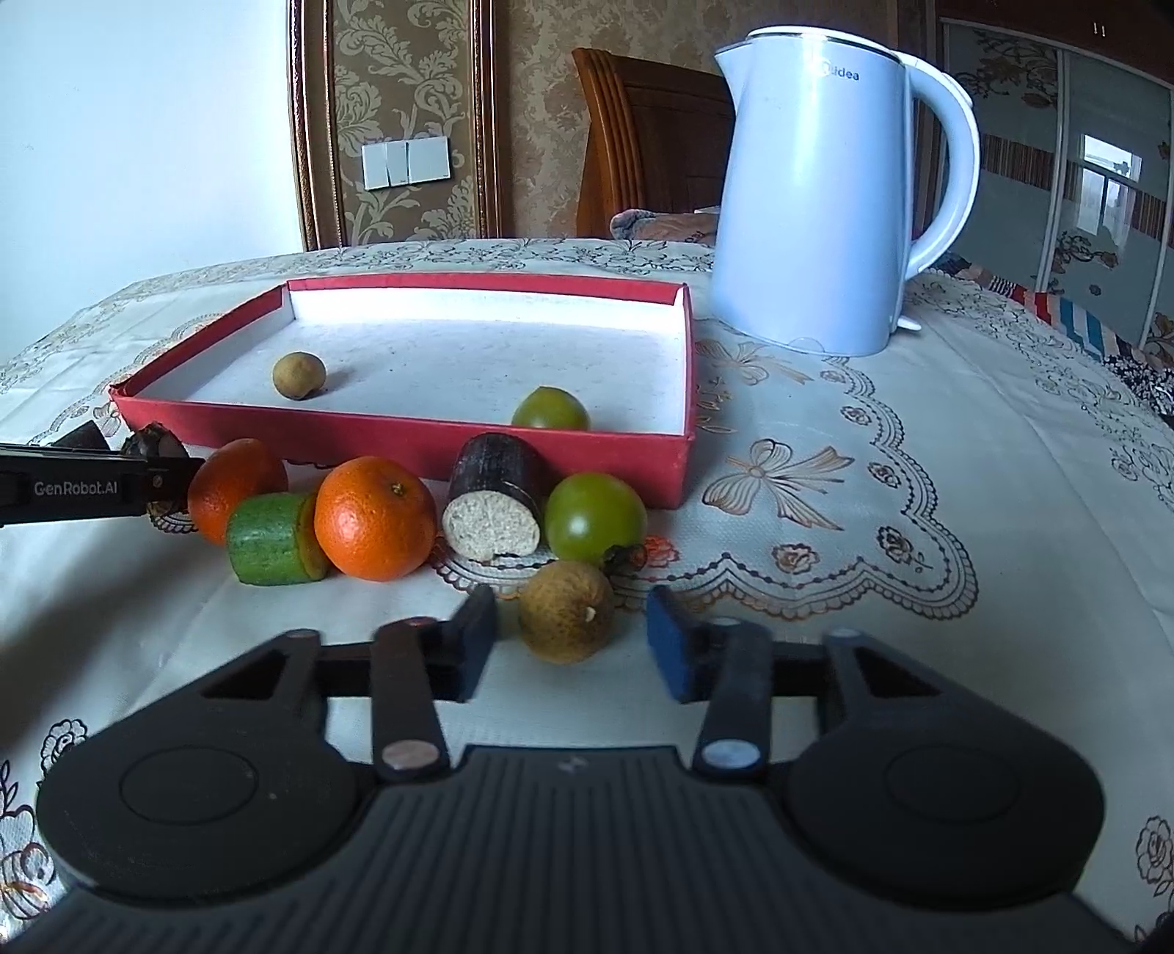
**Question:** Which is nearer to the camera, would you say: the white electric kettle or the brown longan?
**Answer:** brown longan

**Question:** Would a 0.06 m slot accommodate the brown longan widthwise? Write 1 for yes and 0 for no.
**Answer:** 1

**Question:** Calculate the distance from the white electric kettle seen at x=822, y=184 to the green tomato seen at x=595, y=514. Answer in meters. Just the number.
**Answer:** 0.289

